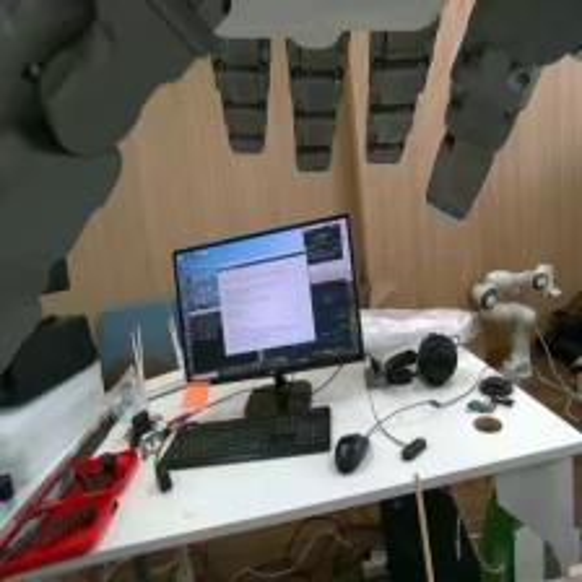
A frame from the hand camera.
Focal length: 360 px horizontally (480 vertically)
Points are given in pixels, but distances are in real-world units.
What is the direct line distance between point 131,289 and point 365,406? 237.5 cm
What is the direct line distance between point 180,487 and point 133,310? 188.2 cm
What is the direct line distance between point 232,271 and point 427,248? 189.6 cm
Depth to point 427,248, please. 257.1 cm
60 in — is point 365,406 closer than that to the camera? yes
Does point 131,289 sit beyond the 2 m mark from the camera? yes
